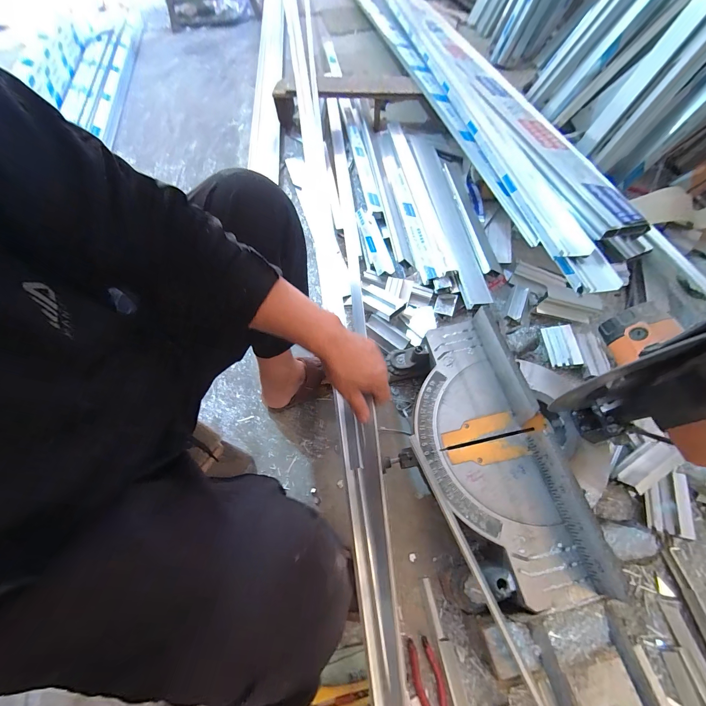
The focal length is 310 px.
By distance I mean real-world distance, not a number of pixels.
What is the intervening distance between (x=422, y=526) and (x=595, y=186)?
0.91m

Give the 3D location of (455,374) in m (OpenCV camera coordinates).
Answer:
(0.205, 0.044, 0.614)

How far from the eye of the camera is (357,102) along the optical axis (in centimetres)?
117.2

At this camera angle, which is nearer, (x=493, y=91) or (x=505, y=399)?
(x=505, y=399)

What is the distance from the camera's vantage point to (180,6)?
174.5 cm

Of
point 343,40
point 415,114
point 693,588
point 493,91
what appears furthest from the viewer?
point 343,40

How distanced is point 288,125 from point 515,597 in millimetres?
1512

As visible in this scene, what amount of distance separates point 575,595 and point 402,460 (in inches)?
11.93

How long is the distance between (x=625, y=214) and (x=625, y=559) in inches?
28.39

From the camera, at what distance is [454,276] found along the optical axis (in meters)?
0.82

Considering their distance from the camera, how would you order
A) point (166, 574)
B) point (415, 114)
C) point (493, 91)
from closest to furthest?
point (166, 574) < point (493, 91) < point (415, 114)

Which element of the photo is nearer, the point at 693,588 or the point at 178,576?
the point at 178,576

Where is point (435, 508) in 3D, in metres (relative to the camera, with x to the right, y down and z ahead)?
(0.168, 0.317, 0.628)

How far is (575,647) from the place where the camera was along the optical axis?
439 mm

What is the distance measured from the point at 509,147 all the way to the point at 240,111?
1149 millimetres

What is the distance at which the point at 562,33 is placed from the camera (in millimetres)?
1477

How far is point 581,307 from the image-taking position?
767 mm

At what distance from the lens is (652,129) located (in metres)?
0.94

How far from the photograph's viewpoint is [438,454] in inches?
21.46

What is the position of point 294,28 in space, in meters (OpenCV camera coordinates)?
(-0.268, -1.476, 1.401)

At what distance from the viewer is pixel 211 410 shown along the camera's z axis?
2.416 feet

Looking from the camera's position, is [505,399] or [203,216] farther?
[505,399]

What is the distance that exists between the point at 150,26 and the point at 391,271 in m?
2.31
